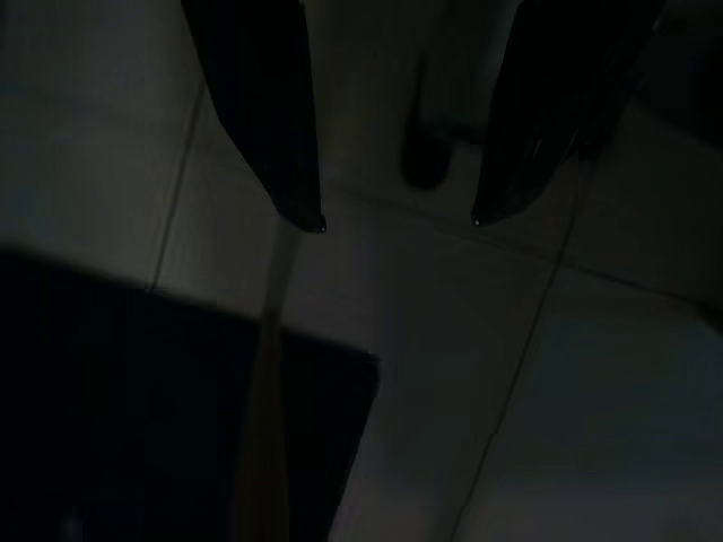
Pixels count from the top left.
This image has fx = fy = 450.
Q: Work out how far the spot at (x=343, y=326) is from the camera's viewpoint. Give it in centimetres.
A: 72.5 cm.
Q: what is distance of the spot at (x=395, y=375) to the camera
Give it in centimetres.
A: 74.4 cm.
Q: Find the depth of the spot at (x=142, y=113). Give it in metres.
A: 0.662 m.
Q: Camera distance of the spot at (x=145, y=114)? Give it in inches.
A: 26.1 in.
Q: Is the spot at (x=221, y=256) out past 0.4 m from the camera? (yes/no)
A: Yes.
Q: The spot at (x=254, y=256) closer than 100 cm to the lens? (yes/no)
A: Yes.
